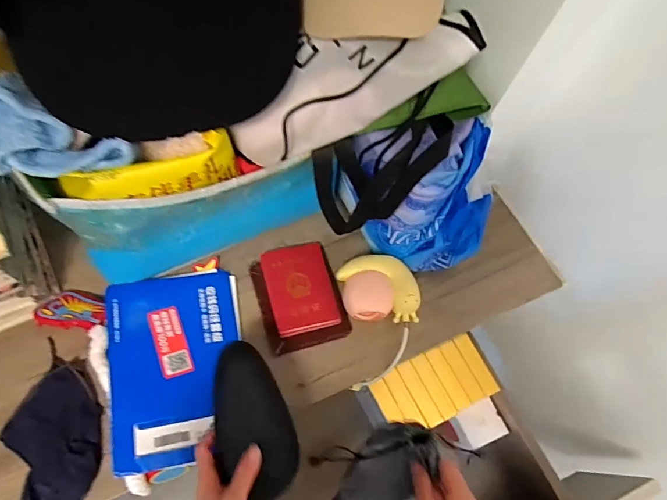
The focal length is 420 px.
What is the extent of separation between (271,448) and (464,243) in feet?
1.292

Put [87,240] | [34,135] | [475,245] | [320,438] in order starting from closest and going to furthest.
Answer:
[34,135]
[87,240]
[475,245]
[320,438]

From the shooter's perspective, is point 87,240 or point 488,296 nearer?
point 87,240

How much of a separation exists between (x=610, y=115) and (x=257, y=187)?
456 millimetres

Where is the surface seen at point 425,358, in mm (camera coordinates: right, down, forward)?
(140, 171, 650)

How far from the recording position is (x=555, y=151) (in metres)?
0.657

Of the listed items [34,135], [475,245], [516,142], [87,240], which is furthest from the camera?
[516,142]

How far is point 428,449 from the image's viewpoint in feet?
1.428

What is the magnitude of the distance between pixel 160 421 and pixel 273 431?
163mm

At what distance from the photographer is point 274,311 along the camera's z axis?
1.991 ft

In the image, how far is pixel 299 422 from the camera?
2.557 feet

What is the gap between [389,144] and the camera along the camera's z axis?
53.6 cm

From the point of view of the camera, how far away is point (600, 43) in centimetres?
55.5

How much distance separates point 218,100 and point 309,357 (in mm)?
354

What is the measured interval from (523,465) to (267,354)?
0.471 metres

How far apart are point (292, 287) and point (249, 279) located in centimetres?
7.4

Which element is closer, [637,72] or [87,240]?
[87,240]

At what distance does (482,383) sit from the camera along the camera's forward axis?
0.638 m

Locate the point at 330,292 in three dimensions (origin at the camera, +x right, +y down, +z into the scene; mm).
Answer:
(-6, 66, 622)

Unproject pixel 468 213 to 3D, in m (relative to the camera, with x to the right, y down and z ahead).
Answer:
(0.183, -0.046, 0.610)

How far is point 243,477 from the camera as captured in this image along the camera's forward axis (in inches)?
16.18

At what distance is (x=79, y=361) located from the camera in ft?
1.789

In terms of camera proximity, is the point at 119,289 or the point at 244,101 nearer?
the point at 244,101
